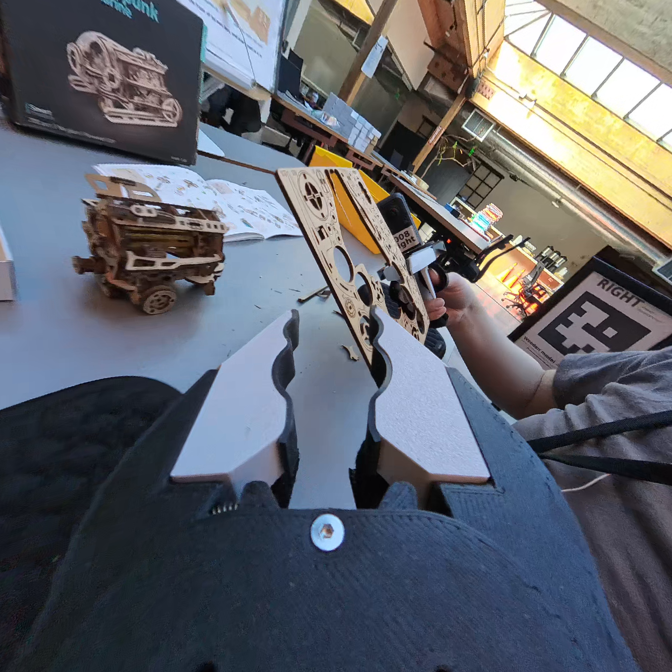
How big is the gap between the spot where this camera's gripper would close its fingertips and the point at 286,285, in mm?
246

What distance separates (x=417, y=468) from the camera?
0.210ft

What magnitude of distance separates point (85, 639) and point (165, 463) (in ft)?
0.097

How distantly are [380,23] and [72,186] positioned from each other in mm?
5312

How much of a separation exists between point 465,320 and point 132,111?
516 mm

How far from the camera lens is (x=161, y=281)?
230 mm

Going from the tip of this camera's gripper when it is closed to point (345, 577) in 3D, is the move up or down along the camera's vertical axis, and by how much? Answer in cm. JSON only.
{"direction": "down", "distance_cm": 5.3}

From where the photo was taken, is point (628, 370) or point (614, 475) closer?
point (614, 475)

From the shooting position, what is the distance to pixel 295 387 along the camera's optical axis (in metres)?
0.269

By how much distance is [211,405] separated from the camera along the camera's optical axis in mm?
81

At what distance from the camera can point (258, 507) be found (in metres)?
0.057

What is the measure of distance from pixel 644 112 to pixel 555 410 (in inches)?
283.34

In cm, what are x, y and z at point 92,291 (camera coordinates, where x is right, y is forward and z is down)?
(-19.0, 22.0, -3.5)

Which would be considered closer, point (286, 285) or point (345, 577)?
point (345, 577)

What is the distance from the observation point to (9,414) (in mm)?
134

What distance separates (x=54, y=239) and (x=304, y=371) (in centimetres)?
23.7

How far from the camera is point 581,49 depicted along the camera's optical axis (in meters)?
4.504

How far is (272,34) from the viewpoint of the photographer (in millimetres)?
499

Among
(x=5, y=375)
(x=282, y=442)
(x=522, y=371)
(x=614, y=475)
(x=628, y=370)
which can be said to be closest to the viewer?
(x=282, y=442)

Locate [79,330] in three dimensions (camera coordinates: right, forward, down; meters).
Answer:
(-0.177, 0.194, -0.004)

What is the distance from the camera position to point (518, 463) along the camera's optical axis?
0.065 meters

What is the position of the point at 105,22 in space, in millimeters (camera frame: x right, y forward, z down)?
(-241, 295, -328)

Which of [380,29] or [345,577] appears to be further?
[380,29]

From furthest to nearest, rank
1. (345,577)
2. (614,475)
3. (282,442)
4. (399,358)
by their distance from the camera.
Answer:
(614,475) > (399,358) > (282,442) > (345,577)

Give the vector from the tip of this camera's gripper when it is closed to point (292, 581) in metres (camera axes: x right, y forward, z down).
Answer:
(-0.006, -0.108, 0.053)

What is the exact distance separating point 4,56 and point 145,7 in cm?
15.2

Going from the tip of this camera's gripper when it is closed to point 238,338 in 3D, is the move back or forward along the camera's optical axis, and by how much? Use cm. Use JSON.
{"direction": "forward", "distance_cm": 11.6}
